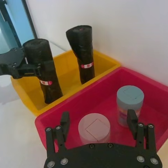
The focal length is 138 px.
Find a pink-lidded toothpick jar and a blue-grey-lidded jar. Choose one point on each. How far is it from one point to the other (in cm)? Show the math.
Pink-lidded toothpick jar: pixel (94, 129), depth ≈ 20.4 cm
Blue-grey-lidded jar: pixel (130, 105), depth ≈ 23.9 cm
Gap in the image plane ≈ 7.1 cm
Depth gap = 23.9 − 20.4 = 3.5 cm
Straight-line distance = √(gap in the image plane² + depth gap²) = √(7.1² + 3.5²) = 7.9 cm
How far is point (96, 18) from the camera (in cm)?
36.5
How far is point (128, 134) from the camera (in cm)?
27.9
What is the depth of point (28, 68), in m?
0.255
